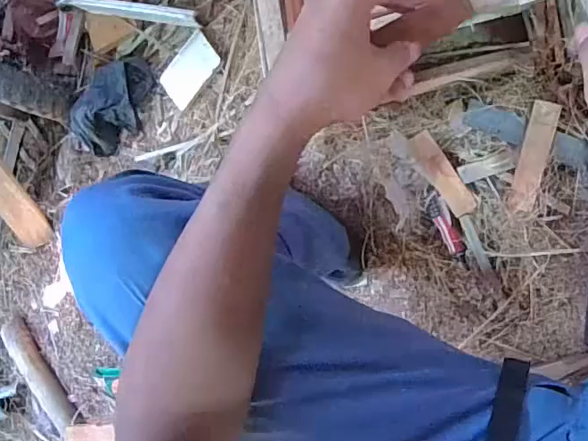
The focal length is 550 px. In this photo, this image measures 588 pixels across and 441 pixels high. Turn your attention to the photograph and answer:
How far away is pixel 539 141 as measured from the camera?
641 mm

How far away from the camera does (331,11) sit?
1.047 ft

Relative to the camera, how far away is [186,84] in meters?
0.954

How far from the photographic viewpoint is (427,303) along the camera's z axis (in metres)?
0.779

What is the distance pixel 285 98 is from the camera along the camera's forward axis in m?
0.308

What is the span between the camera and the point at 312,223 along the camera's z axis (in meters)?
0.651

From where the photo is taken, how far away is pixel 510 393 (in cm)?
42.9

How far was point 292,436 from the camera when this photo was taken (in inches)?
16.41

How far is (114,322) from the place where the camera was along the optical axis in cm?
37.5
